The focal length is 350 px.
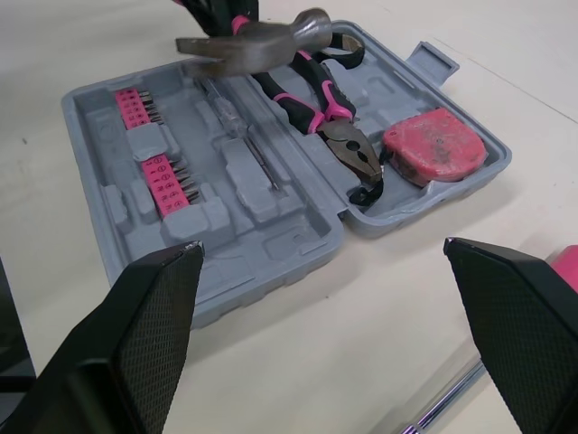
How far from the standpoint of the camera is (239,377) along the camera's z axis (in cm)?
16.2

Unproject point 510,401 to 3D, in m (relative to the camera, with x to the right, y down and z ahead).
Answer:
(0.046, 0.038, 0.074)

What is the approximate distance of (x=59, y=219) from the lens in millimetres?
212

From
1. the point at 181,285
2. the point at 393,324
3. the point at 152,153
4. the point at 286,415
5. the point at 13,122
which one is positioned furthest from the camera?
the point at 13,122

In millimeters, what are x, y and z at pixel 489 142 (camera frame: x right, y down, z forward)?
(130, -51, 234)

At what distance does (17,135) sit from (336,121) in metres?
0.233

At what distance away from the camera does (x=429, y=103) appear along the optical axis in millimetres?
266

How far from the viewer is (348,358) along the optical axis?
16.8cm

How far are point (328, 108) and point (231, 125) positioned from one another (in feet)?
0.229

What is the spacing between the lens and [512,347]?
0.073 metres

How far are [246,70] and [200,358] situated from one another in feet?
0.459

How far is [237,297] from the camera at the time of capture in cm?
17.4

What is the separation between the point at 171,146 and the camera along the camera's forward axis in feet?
0.767

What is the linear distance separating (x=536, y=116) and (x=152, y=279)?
31.6 centimetres

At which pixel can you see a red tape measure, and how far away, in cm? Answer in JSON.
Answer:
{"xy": [433, 150], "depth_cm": 22.6}

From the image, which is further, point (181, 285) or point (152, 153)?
point (152, 153)

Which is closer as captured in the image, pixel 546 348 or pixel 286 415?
pixel 546 348

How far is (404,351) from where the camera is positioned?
0.559 feet
